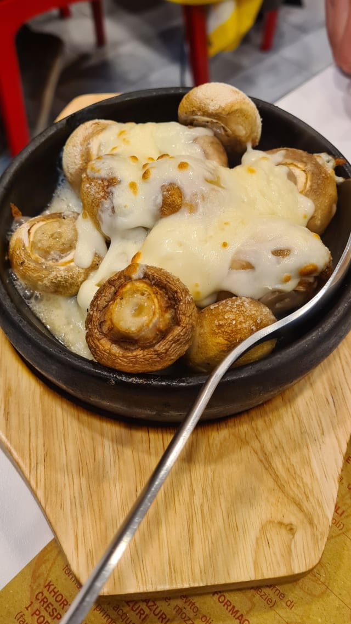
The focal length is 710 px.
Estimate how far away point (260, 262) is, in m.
0.29
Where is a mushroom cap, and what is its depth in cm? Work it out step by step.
Pixel: (140, 320)
Edge pixels: (93, 355), (185, 288)
Size in the image = √((185 − 93)² + (355 − 288)²) = 114 px
Actual size ≈ 4.3 cm
Distance from the camera = focal length × actual size / size in the image = 710 × 4.3 / 114 = 26.8 cm
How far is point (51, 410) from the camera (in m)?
0.31
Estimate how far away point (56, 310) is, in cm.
31.7
